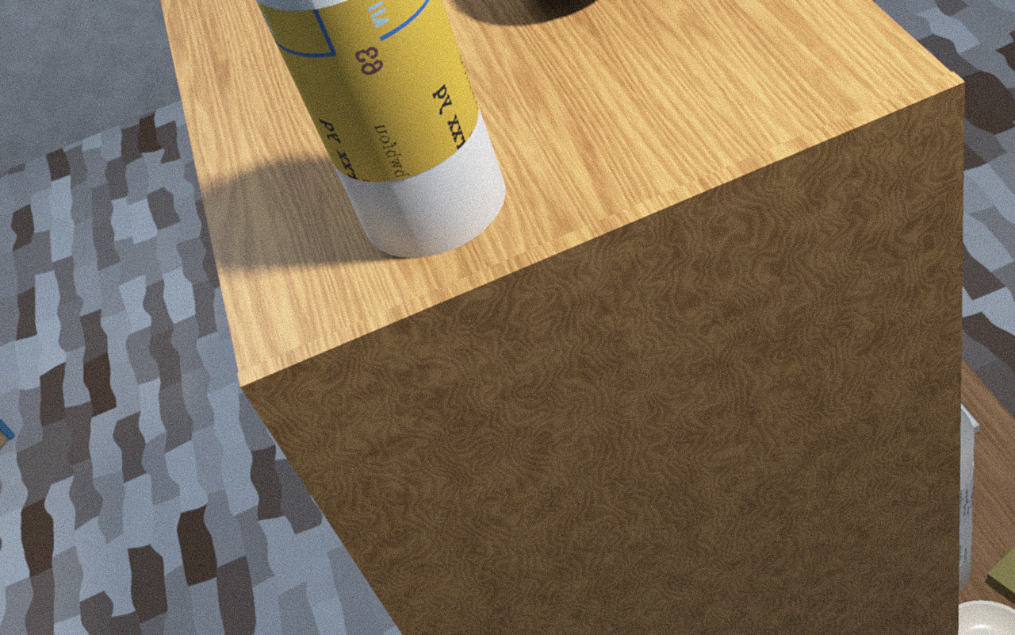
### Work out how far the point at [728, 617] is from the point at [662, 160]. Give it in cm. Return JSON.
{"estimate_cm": 30.2}

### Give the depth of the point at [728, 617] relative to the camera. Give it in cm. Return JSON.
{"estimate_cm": 67.2}

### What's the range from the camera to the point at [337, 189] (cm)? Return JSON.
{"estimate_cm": 52.1}

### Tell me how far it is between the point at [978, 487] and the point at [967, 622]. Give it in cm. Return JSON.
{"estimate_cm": 13.7}

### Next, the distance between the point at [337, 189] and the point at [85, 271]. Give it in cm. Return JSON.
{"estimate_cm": 286.8}

